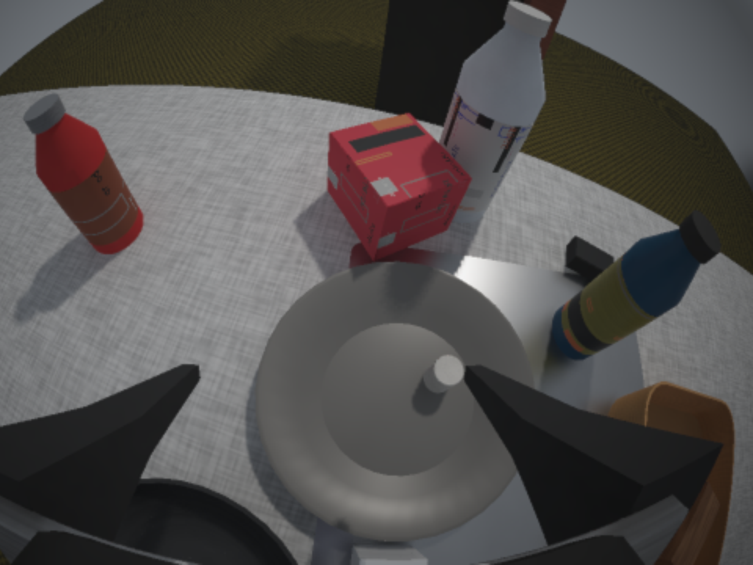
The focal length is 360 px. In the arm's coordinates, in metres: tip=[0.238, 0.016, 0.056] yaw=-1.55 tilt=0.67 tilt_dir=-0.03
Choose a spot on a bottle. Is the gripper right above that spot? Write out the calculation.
Bottle: pixel (634, 287)
Where the gripper would land if lowered straight down: (324, 414)
Gap right in the image ≈ 0.193 m
Gap up in the image ≈ 0.049 m
Image right, in the arm's axes = (cos(yaw), sin(yaw)) = (cos(-1.55), sin(-1.55)) = (0.021, -1.000)
Image up, in the arm's axes = (-sin(yaw), cos(yaw)) = (1.000, 0.021)
Move = gap right · image right + gap up · image up = 0.193 · (0.021, -1.000) + 0.049 · (1.000, 0.021) = (0.053, -0.192) m
New position = tip + move = (0.238, 0.016) + (0.053, -0.192) = (0.291, -0.176) m
Distance to move = √(0.053² + (-0.192)²) = 0.199 m
Lined up (within 0.02 m)? 0.199 ≥ 0.02, so no
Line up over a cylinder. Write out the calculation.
Cylinder: pixel (443, 374)
Where the gripper would land if lowered straight down: (324, 414)
Gap right in the image ≈ 0.073 m
Gap up in the image ≈ 0.021 m
Image right, in the arm's axes = (cos(yaw), sin(yaw)) = (cos(-1.55), sin(-1.55)) = (0.021, -1.000)
Image up, in the arm's axes = (-sin(yaw), cos(yaw)) = (1.000, 0.021)
Move = gap right · image right + gap up · image up = 0.073 · (0.021, -1.000) + 0.021 · (1.000, 0.021) = (0.023, -0.073) m
New position = tip + move = (0.238, 0.016) + (0.023, -0.073) = (0.261, -0.057) m
Distance to move = √(0.023² + (-0.073)²) = 0.077 m
Lined up already (within 0.02 m)? 0.077 ≥ 0.02, so no
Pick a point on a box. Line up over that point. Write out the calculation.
Box: pixel (394, 182)
Where the gripper would land if lowered straight down: (324, 414)
Gap right in the image ≈ 0.044 m
Gap up in the image ≈ 0.143 m
Image right, in the arm's axes = (cos(yaw), sin(yaw)) = (cos(-1.55), sin(-1.55)) = (0.021, -1.000)
Image up, in the arm's axes = (-sin(yaw), cos(yaw)) = (1.000, 0.021)
Move = gap right · image right + gap up · image up = 0.044 · (0.021, -1.000) + 0.143 · (1.000, 0.021) = (0.144, -0.041) m
New position = tip + move = (0.238, 0.016) + (0.144, -0.041) = (0.382, -0.025) m
Distance to move = √(0.144² + (-0.041)²) = 0.150 m
Lined up already (within 0.02 m)? 0.150 ≥ 0.02, so no
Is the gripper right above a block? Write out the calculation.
Block: pixel (587, 258)
Where the gripper would land if lowered straight down: (324, 414)
Gap right in the image ≈ 0.243 m
Gap up in the image ≈ 0.122 m
Image right, in the arm's axes = (cos(yaw), sin(yaw)) = (cos(-1.55), sin(-1.55)) = (0.021, -1.000)
Image up, in the arm's axes = (-sin(yaw), cos(yaw)) = (1.000, 0.021)
Move = gap right · image right + gap up · image up = 0.243 · (0.021, -1.000) + 0.122 · (1.000, 0.021) = (0.127, -0.240) m
New position = tip + move = (0.238, 0.016) + (0.127, -0.240) = (0.365, -0.224) m
Distance to move = √(0.127² + (-0.240)²) = 0.272 m
Lined up (within 0.02 m)? 0.272 ≥ 0.02, so no
